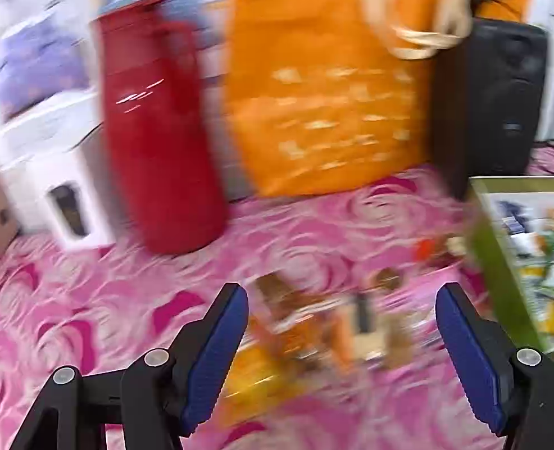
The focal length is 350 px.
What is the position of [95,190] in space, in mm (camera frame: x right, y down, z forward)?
(-239, -39, 407)

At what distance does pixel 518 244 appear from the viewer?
0.800 ft

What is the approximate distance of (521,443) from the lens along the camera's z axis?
42 mm

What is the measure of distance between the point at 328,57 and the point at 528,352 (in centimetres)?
34.9

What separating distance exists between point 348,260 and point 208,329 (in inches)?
11.13

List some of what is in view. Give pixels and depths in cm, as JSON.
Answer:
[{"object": "loose snacks", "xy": [318, 338], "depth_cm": 26.7}]

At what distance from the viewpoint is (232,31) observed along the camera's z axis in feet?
0.920

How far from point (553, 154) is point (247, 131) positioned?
49.7 centimetres

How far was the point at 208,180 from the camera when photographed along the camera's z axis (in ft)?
1.332

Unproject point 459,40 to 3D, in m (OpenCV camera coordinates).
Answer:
(0.184, -0.193, 0.286)

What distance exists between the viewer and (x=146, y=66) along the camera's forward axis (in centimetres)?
31.3

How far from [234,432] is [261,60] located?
13.25 inches

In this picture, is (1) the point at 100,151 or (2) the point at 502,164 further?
(1) the point at 100,151

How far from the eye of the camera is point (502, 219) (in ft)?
0.867

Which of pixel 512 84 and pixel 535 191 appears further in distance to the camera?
pixel 535 191

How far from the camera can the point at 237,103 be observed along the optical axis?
0.343 metres

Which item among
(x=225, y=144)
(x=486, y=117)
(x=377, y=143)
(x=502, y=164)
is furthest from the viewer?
(x=225, y=144)

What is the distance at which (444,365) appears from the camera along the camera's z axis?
0.252 m
